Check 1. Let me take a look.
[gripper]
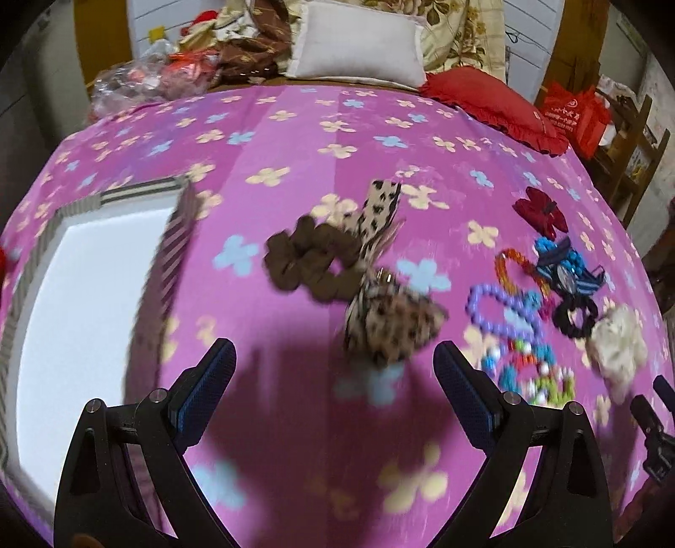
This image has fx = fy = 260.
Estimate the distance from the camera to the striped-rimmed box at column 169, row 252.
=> 16.2 cm
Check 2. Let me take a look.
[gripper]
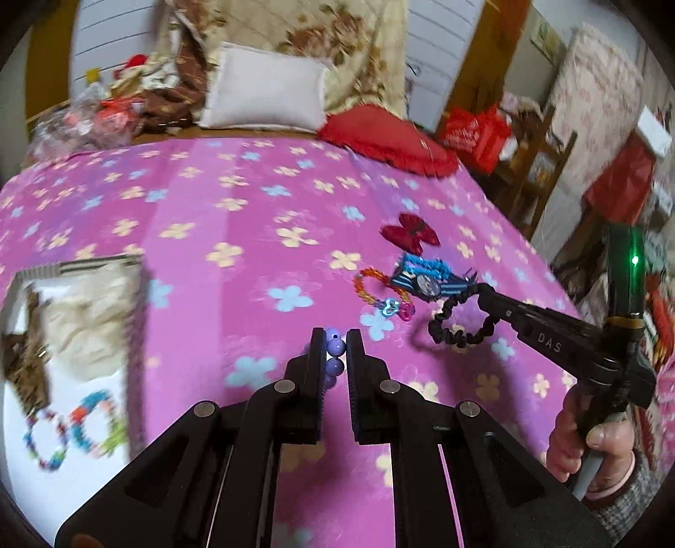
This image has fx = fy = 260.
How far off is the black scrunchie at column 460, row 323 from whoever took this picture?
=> 30.2 cm
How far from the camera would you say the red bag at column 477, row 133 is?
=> 94.0 cm
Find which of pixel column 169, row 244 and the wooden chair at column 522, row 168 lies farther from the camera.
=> the wooden chair at column 522, row 168
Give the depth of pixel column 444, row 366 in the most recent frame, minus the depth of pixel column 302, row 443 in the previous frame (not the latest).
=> 12.9 cm
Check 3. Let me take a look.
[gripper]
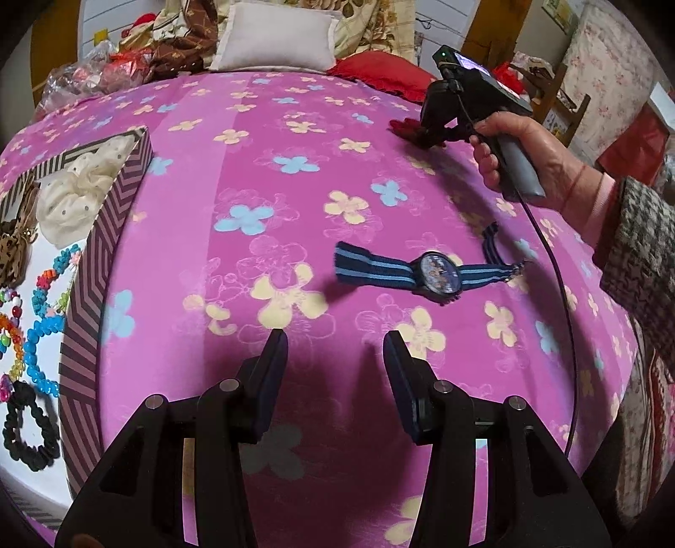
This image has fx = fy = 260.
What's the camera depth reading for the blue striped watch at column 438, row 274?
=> 17.9 cm
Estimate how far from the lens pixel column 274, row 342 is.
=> 10.4 cm
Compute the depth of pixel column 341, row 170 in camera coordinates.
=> 24.7 cm
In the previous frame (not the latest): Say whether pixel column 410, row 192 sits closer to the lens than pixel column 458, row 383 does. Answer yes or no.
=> no
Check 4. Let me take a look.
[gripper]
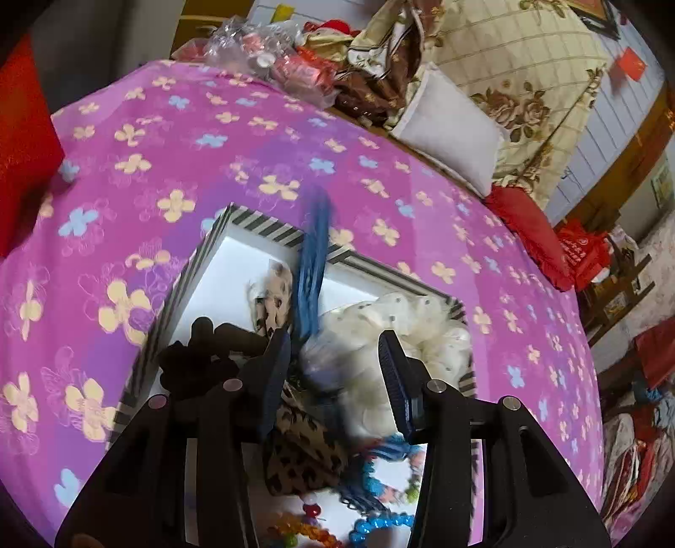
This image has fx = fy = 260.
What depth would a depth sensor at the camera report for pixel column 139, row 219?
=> 17.2 cm
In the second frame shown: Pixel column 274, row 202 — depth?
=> 37.7 cm
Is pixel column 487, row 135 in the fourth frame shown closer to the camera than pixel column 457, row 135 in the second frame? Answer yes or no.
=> yes
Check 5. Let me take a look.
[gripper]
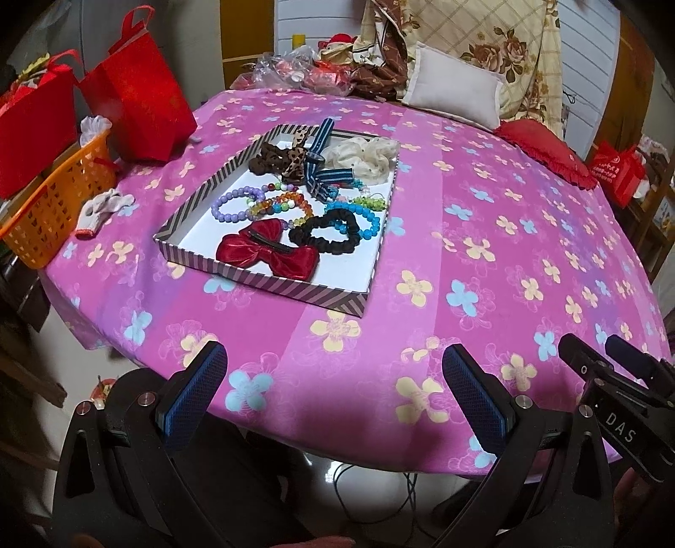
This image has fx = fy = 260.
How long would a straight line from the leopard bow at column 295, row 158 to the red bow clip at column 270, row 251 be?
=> 15.6 cm
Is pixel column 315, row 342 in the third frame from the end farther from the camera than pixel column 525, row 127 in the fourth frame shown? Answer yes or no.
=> no
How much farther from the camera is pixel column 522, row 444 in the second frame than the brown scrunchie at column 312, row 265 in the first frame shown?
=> 3.2 cm
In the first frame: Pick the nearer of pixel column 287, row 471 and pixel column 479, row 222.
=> pixel column 287, row 471
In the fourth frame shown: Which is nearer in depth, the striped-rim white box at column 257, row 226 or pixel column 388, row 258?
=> the striped-rim white box at column 257, row 226
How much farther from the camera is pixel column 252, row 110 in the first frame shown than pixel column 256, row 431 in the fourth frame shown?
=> 28.9 cm
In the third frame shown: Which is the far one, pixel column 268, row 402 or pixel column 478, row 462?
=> pixel column 478, row 462
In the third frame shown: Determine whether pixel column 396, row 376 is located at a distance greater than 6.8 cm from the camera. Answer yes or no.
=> yes
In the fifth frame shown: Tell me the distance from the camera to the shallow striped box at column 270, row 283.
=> 21.8 cm
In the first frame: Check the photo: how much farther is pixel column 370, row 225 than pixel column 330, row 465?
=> 6.1 cm
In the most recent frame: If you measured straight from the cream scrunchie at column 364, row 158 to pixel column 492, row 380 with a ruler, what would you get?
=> 34.4 cm
